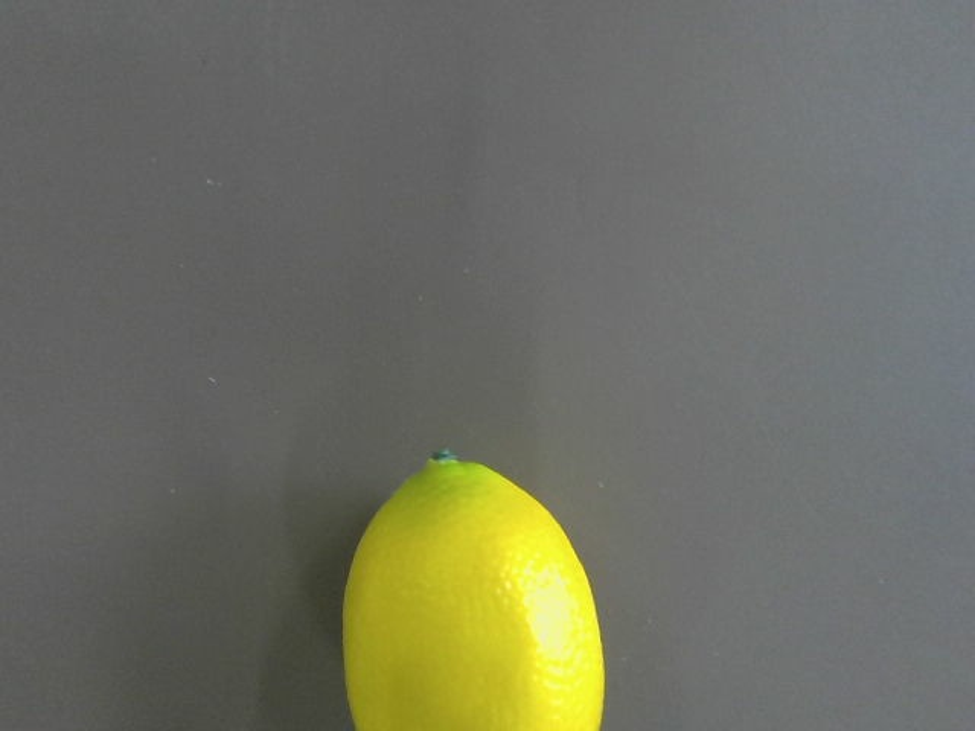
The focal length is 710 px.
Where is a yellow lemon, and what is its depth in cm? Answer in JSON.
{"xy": [473, 628], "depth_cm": 16.1}
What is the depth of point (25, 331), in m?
0.210
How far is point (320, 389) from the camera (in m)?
0.214
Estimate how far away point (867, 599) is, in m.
0.224
